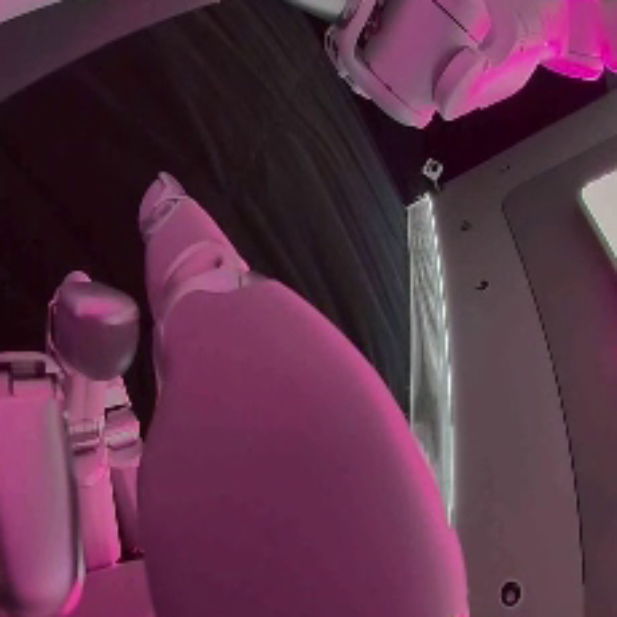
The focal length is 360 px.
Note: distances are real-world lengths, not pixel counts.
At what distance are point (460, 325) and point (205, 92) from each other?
191.5 cm

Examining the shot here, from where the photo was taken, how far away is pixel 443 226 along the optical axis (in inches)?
122.64

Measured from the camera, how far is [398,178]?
10.870 ft

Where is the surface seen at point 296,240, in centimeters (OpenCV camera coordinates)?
(-4.1, -20.6, 138.0)

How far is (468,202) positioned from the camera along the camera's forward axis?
3073mm

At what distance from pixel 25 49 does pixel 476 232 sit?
300.6 cm

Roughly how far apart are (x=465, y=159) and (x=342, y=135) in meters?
1.727

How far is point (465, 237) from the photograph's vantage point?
2835 millimetres

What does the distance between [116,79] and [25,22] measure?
2.081 ft

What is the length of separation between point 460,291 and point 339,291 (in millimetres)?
1282

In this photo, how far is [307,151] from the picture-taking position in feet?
5.532

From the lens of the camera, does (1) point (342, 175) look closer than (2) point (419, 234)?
Yes

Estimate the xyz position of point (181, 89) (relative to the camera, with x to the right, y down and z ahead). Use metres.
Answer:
(-0.340, -0.526, 0.954)

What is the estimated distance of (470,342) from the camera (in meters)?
2.193

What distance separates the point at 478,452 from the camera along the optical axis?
1.737m

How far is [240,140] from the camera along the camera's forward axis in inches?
46.34

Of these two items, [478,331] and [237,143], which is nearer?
[237,143]

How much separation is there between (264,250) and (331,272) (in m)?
0.514

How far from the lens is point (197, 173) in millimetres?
931

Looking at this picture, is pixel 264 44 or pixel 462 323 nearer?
pixel 264 44

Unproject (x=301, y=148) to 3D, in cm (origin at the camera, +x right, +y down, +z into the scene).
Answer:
(-0.8, -58.2, 163.6)

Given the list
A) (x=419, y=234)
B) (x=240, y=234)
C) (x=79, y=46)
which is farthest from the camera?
(x=419, y=234)

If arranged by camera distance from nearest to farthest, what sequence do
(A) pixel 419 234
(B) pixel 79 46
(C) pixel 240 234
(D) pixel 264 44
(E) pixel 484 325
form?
(B) pixel 79 46
(C) pixel 240 234
(D) pixel 264 44
(E) pixel 484 325
(A) pixel 419 234
